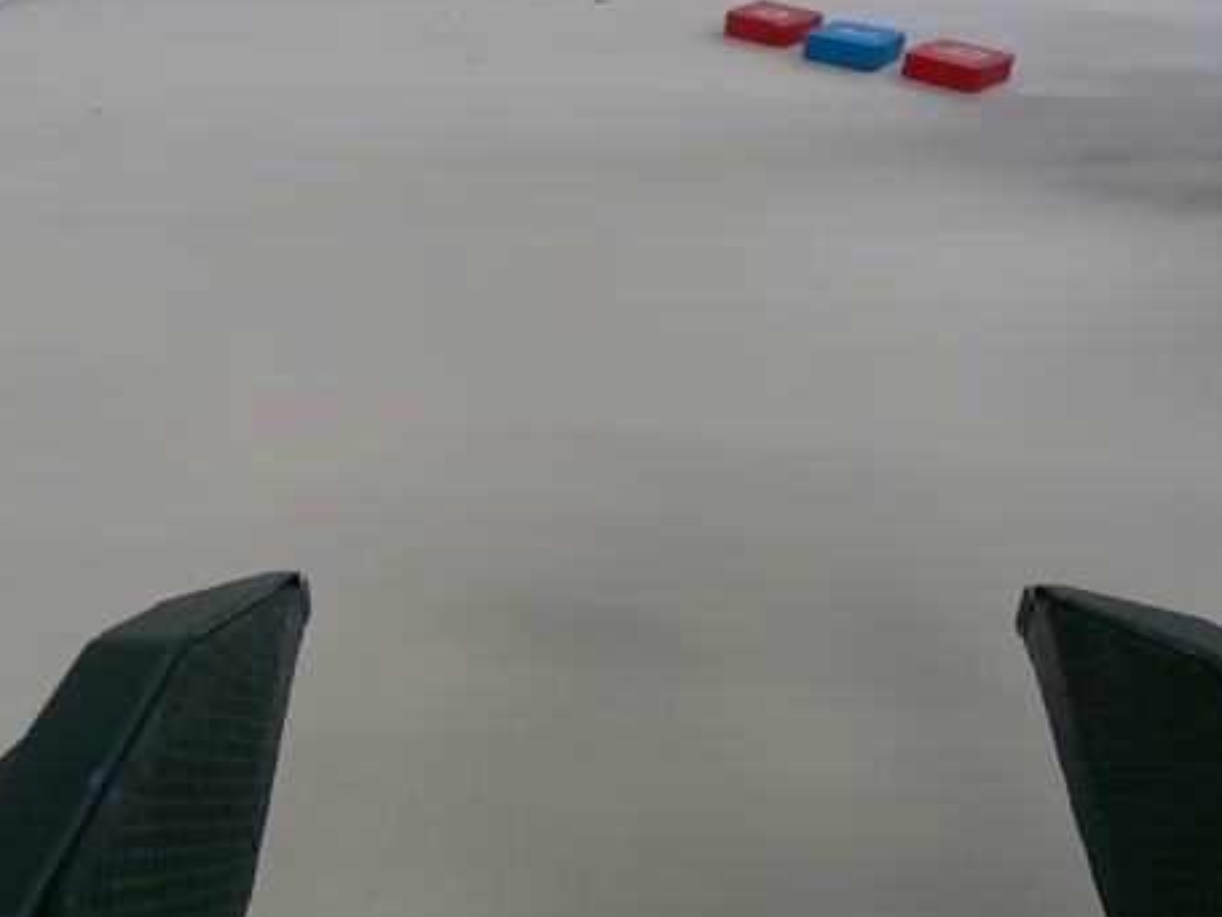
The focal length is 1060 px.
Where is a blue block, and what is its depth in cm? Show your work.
Pixel: (842, 44)
Opposite edges: (808, 36), (898, 54)
Size in the image = √((898 − 808)² + (54 − 36)²) = 92 px
Physical size ≈ 3.3 cm
Distance from the camera = focal length × physical size / size in the image = 1060 × 3.3 / 92 = 38.0 cm
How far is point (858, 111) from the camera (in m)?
0.34
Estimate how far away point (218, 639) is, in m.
0.08
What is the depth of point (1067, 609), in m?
0.10
